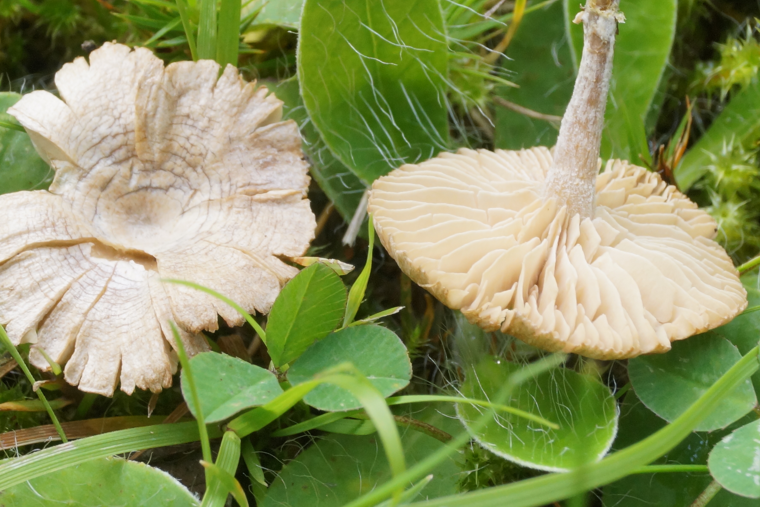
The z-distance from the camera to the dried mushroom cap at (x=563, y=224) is 3.8 inches.
